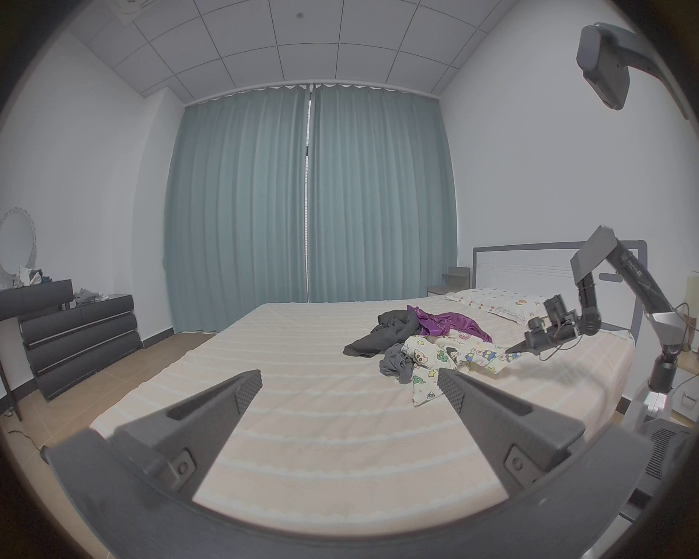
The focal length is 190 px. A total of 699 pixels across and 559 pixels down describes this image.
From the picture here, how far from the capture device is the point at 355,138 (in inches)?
66.86

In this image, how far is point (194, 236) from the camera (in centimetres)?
162.7

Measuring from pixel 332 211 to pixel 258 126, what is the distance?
1.315 m

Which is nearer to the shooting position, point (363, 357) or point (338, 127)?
point (363, 357)

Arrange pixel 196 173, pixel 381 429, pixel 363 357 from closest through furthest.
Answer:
pixel 381 429
pixel 363 357
pixel 196 173

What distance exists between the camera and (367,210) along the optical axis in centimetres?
178.7

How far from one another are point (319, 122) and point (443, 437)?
96.71 inches

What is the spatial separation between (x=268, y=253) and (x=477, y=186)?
214.8 cm

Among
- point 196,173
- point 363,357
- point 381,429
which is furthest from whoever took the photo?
point 196,173

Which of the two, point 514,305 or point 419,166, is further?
point 419,166

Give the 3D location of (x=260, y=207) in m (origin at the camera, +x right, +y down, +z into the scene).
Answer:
(-0.865, -0.703, 1.668)

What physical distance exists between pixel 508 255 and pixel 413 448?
1.591 meters

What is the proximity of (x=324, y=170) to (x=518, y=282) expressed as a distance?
1.959m

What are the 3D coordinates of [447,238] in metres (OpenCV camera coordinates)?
(1.098, -0.459, 1.936)

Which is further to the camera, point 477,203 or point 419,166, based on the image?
point 419,166

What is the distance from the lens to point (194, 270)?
1.666m

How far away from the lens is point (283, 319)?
108.2 cm

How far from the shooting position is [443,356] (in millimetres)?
517

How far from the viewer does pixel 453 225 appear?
1.913 m

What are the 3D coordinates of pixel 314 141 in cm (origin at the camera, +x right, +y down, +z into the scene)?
(-35.3, -141.5, 165.2)

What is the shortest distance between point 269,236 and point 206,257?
74.3 cm

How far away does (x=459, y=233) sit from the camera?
6.192 ft

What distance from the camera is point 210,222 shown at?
64.27 inches
